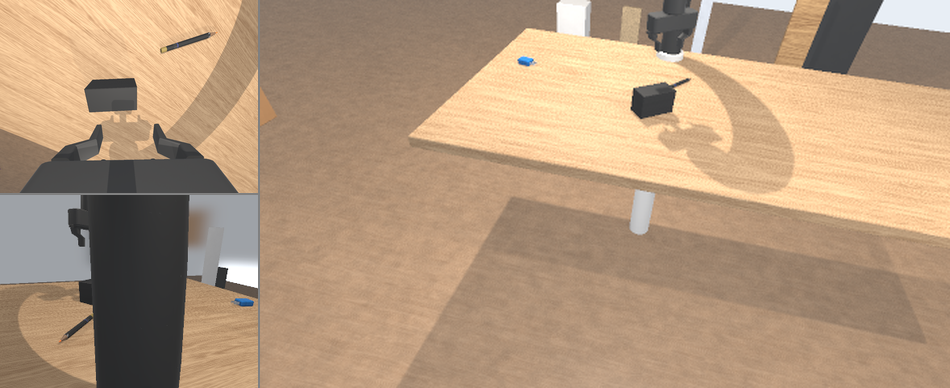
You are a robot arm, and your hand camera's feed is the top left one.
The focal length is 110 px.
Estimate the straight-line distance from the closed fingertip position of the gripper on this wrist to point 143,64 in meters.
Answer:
0.17

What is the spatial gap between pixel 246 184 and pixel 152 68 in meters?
0.71

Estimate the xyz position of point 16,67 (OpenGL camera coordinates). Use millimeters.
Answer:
(-244, 64, -239)

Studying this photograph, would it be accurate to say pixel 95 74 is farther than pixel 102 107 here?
Yes

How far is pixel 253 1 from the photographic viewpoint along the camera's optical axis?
0.21 meters

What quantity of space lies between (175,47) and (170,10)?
0.07 meters

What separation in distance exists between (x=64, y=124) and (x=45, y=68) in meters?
0.16

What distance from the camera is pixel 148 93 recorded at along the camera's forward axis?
0.28 meters

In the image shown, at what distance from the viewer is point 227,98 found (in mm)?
298

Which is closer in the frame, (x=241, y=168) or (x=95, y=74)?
(x=95, y=74)

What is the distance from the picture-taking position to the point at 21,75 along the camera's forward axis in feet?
0.81

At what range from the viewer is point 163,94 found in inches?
11.15

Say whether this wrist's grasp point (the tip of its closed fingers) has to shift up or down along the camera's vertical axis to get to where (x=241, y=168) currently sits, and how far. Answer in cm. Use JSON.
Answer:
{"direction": "down", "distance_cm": 25.4}

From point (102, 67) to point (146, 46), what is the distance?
0.10 metres

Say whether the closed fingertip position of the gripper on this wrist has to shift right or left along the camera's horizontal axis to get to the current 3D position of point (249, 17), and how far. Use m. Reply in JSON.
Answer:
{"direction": "right", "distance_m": 0.241}

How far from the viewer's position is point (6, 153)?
1499 millimetres

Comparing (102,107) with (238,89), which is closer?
(102,107)

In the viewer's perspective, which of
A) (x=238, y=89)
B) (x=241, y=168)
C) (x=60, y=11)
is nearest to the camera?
(x=60, y=11)

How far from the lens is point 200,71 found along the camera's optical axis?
0.26m

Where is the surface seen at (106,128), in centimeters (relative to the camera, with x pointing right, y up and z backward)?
(-6.6, -9.4, -32.3)

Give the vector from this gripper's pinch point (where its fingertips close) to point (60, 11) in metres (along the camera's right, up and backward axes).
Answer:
(-0.123, 0.196, -0.076)

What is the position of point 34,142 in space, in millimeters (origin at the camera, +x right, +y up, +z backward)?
(-1234, -614, -1440)

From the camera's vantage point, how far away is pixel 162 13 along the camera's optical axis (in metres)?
0.21

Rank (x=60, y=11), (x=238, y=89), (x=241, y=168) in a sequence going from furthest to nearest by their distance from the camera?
1. (x=241, y=168)
2. (x=238, y=89)
3. (x=60, y=11)

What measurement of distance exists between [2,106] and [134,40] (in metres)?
0.36

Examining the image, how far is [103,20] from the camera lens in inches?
8.27

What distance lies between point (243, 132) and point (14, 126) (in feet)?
2.28
